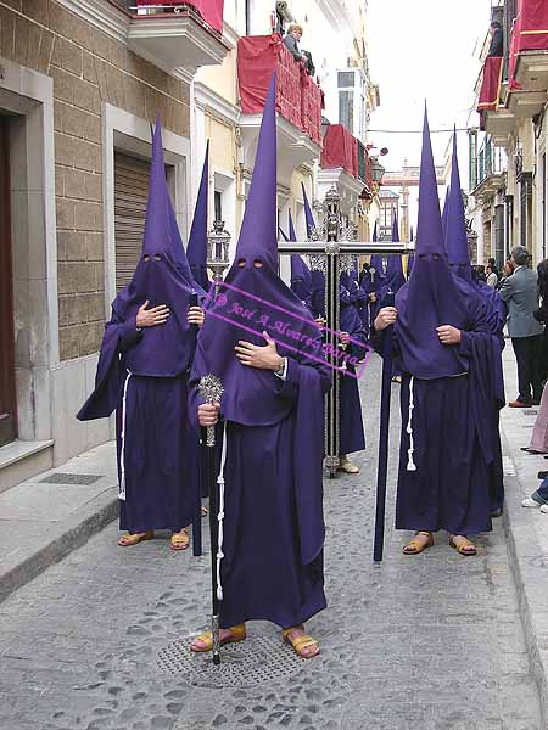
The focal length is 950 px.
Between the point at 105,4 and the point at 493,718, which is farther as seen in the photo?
the point at 105,4

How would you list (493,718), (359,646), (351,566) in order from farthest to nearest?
(351,566), (359,646), (493,718)

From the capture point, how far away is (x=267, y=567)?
4250 millimetres

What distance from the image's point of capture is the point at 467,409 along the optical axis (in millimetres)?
5805

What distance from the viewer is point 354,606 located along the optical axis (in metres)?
5.00

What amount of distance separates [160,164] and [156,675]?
323 cm

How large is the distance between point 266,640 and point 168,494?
68.3 inches

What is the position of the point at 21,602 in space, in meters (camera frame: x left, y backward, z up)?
(1.37, -5.14, -1.29)

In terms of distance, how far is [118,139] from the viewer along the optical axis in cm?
964

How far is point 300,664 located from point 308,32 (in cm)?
2030

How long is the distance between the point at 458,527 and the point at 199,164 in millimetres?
8113

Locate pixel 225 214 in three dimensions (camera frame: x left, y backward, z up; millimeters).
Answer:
(753, -14828, 2353)

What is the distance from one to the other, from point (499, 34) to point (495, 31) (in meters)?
0.75

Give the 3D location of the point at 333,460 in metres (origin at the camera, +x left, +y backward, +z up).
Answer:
(-0.50, -7.95, -0.80)

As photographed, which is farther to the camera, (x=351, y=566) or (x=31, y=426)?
(x=31, y=426)

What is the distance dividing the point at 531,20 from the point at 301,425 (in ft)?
37.2

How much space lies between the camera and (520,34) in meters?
13.6

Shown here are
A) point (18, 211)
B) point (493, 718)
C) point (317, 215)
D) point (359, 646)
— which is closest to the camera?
point (493, 718)

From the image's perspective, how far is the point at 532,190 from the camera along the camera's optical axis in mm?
19562

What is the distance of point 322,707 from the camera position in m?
3.87

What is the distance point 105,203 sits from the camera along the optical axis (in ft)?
29.9

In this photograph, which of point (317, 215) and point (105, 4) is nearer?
point (105, 4)

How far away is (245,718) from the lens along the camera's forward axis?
3770mm
